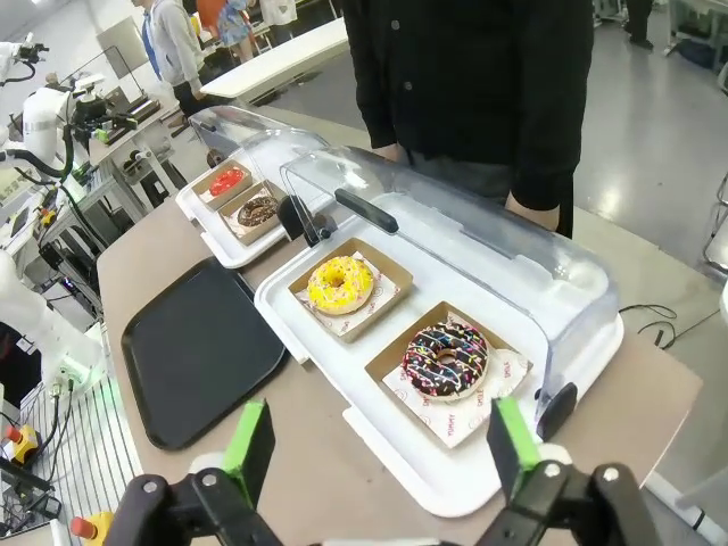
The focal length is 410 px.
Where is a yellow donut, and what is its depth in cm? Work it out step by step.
Pixel: (342, 283)
Edges: (312, 302), (370, 269)
Size in the image = √((370 - 312)² + (302 - 269)²) = 67 px
Actual size ≈ 8.9 cm
Depth = focal length · actual size / size in the image = 410 · 8.9 / 67 = 54.5 cm
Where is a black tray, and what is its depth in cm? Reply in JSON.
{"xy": [200, 347], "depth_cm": 65.8}
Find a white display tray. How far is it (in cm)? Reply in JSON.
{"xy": [451, 482], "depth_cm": 36.6}
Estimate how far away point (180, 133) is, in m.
3.202
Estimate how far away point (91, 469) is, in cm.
65.4
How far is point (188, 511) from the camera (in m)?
0.087
